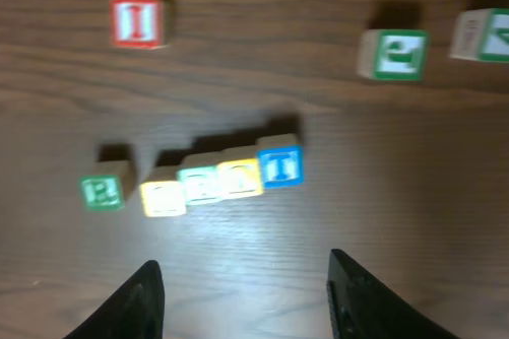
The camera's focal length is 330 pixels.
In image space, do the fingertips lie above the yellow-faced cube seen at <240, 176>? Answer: No.
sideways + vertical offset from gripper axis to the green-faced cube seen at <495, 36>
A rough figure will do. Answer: In the gripper frame, pointing the fingers straight at the green-faced cube seen at <495, 36> calls for a shift of 16 centimetres to the right and 6 centimetres up.
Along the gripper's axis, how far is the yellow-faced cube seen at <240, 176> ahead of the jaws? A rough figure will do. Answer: Along where the gripper points, the separation between its tips and the yellow-faced cube seen at <240, 176> is 14 centimetres.
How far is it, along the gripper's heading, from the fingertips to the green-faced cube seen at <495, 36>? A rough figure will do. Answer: The approach depth from the fingertips to the green-faced cube seen at <495, 36> is about 14 centimetres.
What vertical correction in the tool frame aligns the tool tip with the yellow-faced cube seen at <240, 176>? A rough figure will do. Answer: For the arm to point straight at the yellow-faced cube seen at <240, 176>, its up/down shift in the gripper frame is 4 centimetres down.
